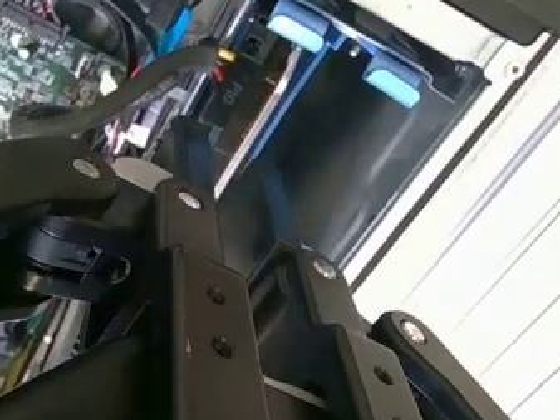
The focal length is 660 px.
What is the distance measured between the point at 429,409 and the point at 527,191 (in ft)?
0.966

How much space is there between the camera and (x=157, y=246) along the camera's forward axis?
10.3cm

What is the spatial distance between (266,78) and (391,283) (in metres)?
0.241

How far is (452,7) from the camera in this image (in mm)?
172

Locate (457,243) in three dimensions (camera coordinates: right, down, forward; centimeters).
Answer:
(10.2, 1.9, 39.8)

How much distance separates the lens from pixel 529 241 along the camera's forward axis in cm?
39.7

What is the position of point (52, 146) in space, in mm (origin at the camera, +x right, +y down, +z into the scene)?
(-38, -11, 107)

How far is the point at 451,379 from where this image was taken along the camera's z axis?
0.113 m

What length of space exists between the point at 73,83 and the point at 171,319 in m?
0.276

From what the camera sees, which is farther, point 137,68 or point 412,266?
point 412,266

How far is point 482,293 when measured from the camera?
0.415 meters

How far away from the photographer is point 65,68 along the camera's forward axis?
328 millimetres

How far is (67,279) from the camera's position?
10.5cm

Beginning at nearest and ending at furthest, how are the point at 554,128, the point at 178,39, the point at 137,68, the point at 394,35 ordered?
the point at 394,35 → the point at 178,39 → the point at 137,68 → the point at 554,128

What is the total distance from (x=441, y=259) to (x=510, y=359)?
0.299ft

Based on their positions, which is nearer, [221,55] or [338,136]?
[221,55]

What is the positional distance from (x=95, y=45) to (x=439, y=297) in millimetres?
252

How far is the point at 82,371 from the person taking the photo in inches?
3.07

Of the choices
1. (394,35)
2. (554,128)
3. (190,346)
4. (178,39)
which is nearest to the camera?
(190,346)

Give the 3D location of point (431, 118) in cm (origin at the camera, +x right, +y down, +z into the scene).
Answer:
(4.7, -2.9, 21.2)

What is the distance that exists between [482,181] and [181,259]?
310 millimetres

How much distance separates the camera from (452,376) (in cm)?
11.4

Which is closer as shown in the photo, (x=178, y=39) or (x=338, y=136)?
(x=178, y=39)
